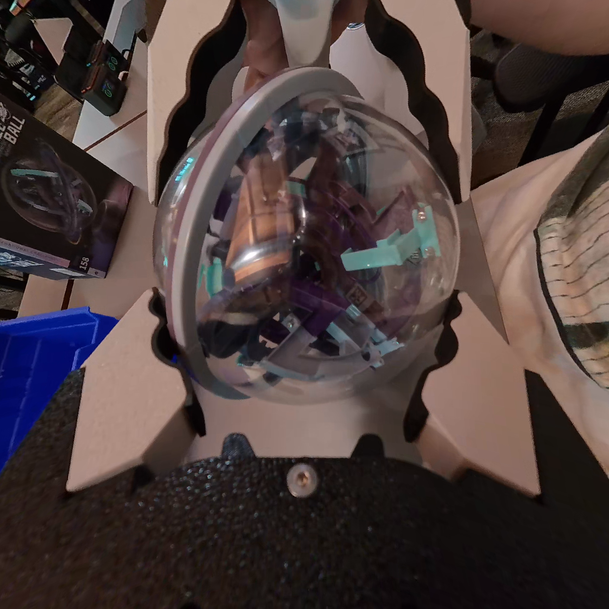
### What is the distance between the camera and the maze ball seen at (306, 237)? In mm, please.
88

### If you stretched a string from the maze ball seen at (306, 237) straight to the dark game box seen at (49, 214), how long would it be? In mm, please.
431

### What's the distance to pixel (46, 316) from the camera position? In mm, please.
236

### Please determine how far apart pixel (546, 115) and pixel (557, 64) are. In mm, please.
471

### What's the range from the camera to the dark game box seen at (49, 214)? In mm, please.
338

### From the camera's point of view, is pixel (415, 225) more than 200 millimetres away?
No.

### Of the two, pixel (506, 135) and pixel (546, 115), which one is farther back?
pixel (506, 135)

